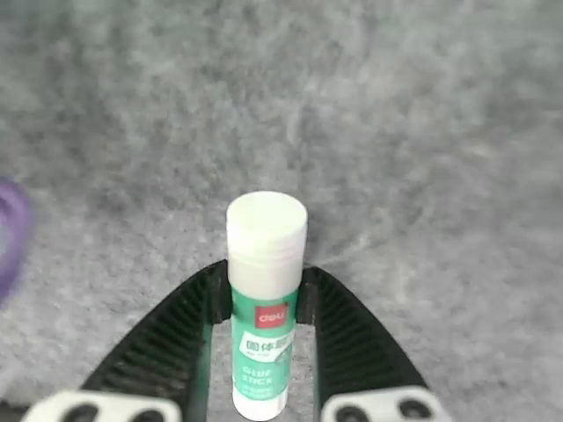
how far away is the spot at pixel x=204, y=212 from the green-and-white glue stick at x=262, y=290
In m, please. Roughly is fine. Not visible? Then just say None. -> 0.05
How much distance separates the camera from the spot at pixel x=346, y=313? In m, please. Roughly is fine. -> 0.11
